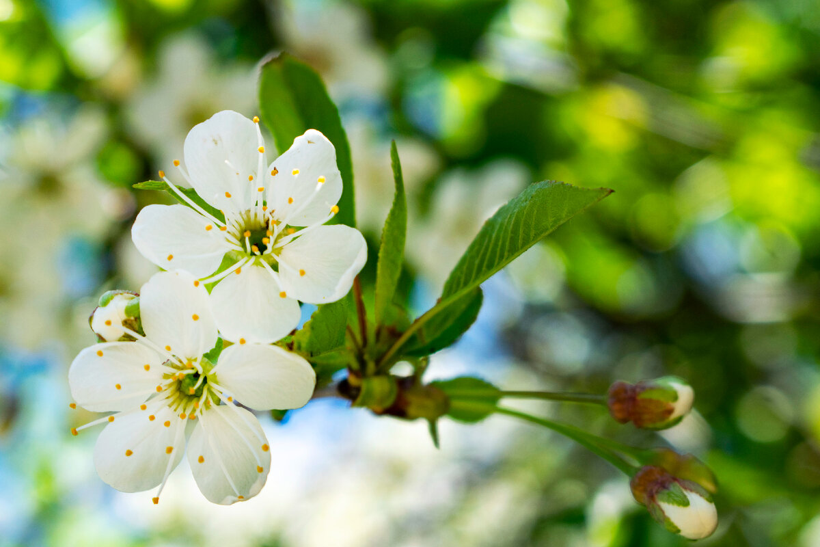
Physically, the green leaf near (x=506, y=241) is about 3 centimeters in length.
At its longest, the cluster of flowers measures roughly 5 centimeters.
